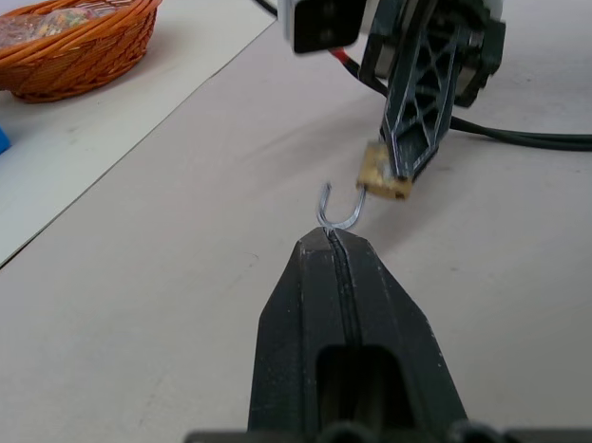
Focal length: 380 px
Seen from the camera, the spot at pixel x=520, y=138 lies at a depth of 9 inches.
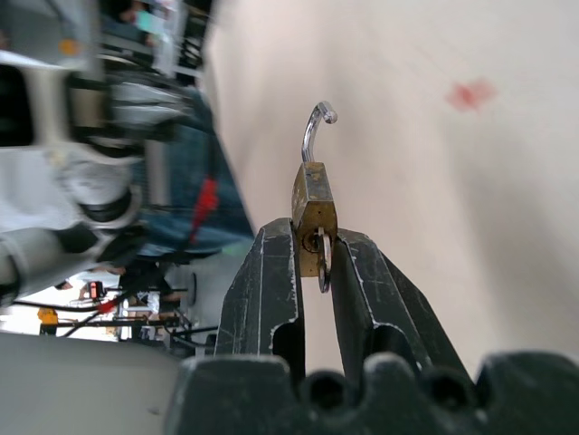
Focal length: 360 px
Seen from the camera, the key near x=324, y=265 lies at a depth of 3 inches.
